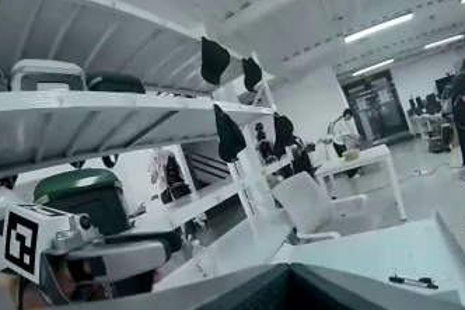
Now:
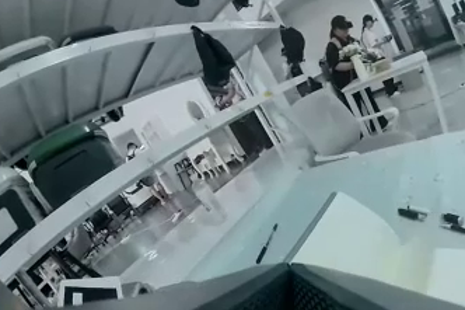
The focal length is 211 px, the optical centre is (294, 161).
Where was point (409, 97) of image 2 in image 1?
[366, 180]
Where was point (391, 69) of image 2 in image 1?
[359, 159]
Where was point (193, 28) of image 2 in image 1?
[215, 106]
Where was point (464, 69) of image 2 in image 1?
[416, 156]
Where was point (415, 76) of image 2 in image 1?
[376, 164]
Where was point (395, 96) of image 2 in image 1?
[355, 178]
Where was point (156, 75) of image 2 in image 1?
[161, 133]
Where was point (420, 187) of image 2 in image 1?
[400, 261]
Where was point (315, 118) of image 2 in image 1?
[296, 198]
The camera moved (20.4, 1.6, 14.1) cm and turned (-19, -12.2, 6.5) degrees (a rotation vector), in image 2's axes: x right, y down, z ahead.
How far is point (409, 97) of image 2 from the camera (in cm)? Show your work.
In image 1: (366, 180)
Lens distortion: too large to triangulate
Estimated depth ≈ 321.4 cm
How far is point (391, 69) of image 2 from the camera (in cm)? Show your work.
In image 1: (359, 159)
Lens distortion: too large to triangulate
Estimated depth ≈ 167.8 cm
